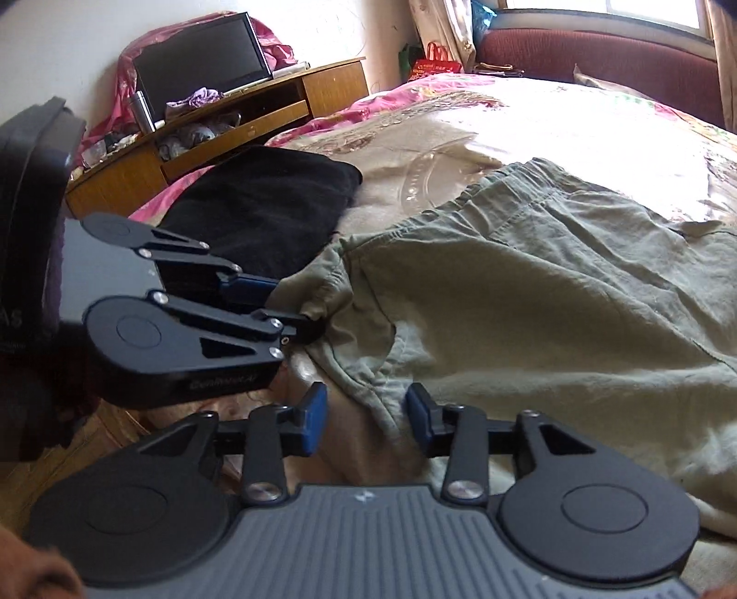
**Question:** I'm trying to figure out if the surface at column 399, row 474 or the surface at column 240, row 244 is closer to the camera. Which?
**Answer:** surface at column 399, row 474

**Question:** What's the range from the camera to the surface at column 246, row 110? Use centimetres. Just the number.
**Answer:** 116.4

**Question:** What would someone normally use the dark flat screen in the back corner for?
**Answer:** It is normally used for watching shows or displaying video.

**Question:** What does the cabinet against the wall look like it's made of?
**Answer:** It seems to be made of brown wood.

**Question:** Work out how far the wooden TV stand at column 220, row 124 is from the camera's viewpoint. Use centimetres. Just the number.
**Answer:** 109.0

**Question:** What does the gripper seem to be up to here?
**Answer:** It seems to be handling a greyish-green garment on the bed, perhaps to fold or straighten it.

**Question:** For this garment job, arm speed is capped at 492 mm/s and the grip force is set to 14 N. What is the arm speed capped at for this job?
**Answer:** 492 mm/s

